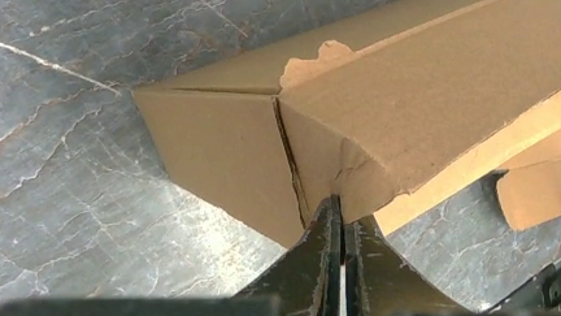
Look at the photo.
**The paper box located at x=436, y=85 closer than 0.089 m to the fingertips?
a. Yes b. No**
a.

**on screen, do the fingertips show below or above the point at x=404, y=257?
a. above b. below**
a.

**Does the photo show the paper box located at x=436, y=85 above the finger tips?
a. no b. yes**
b.

